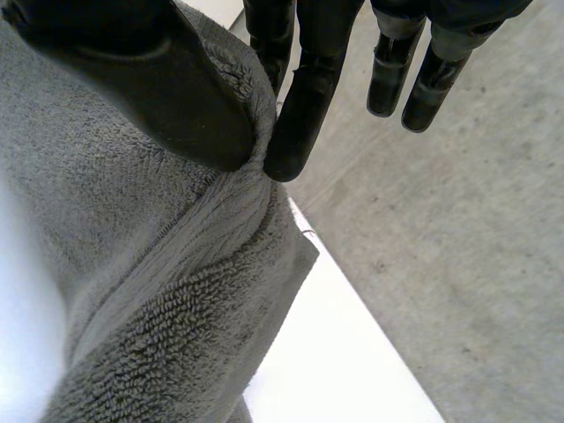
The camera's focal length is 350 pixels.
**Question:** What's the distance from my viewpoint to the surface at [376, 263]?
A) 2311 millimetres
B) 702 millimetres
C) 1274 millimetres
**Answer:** B) 702 millimetres

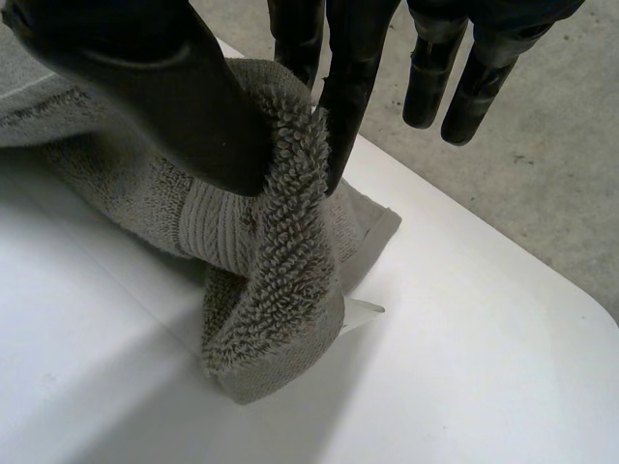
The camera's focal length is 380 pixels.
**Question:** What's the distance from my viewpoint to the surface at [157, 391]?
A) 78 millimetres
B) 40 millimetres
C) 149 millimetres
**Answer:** C) 149 millimetres

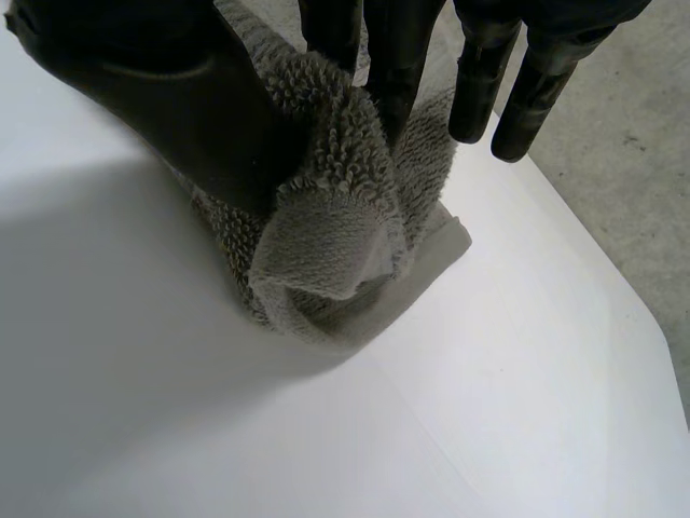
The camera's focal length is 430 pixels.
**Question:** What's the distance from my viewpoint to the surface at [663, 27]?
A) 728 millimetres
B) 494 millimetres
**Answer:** B) 494 millimetres

